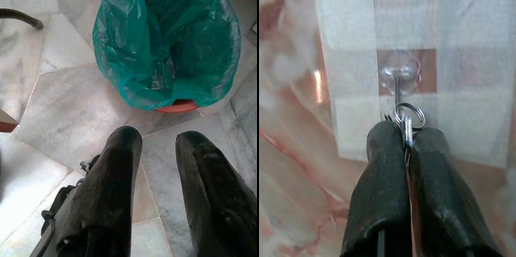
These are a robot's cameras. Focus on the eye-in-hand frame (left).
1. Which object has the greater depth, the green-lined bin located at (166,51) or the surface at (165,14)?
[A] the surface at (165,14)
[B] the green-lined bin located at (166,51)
[B]
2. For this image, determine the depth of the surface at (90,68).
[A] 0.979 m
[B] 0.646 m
[B]
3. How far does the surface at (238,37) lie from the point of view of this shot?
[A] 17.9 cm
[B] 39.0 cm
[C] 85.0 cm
[B]
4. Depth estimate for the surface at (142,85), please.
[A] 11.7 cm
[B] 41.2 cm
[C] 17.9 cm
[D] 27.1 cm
[B]
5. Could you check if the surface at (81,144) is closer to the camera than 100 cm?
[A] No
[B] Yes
[B]
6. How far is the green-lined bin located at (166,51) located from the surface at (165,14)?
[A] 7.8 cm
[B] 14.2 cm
[B]
